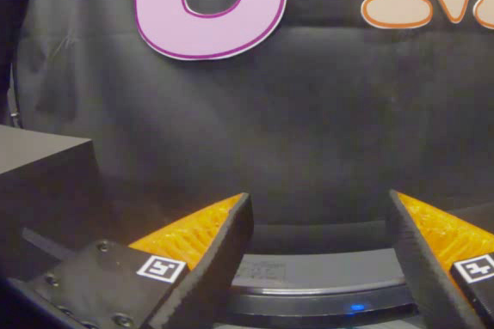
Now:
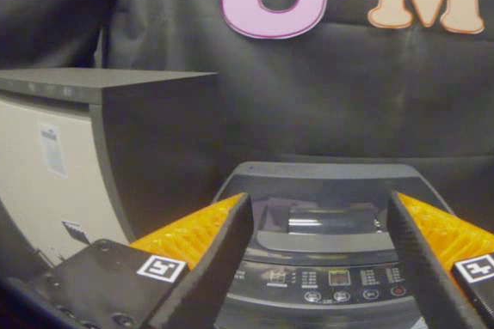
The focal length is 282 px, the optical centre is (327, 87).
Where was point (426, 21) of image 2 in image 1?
[453, 15]
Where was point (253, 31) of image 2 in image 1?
[179, 49]
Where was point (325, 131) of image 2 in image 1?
[307, 196]
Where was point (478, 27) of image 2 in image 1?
out of view
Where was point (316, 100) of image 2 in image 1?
[286, 154]
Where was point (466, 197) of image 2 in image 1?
out of view
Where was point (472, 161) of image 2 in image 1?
out of view
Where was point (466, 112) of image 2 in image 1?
out of view
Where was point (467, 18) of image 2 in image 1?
out of view
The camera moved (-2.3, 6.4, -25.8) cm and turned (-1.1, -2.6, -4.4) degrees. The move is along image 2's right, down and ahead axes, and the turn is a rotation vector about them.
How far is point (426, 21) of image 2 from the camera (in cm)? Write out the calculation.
Same point in image 1: (453, 15)
Lens distortion: too large to triangulate
Depth by eye ≈ 63.2 cm
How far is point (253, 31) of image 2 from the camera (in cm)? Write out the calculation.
Same point in image 1: (179, 49)
Lens distortion: too large to triangulate
Depth by eye ≈ 64.0 cm
